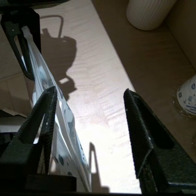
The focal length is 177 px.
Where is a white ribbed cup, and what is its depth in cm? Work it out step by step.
Location: (149, 12)
Opposite edges: (126, 15), (167, 15)
Size in the image = 167 − 126 = 41 px
Physical size ≈ 8.7 cm
Distance = focal length × physical size / size in the image = 177 × 8.7 / 41 = 37.6 cm
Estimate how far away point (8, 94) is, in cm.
113.5
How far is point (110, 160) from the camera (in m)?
0.308
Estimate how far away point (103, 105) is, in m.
0.344
